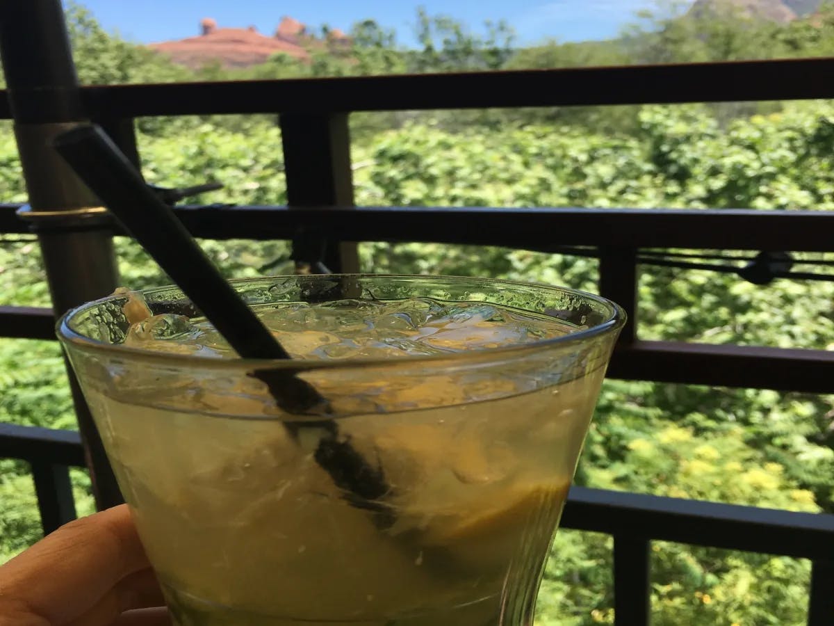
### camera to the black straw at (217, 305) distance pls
about 7.9 in

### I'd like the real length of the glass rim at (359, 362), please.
about 3.7 in

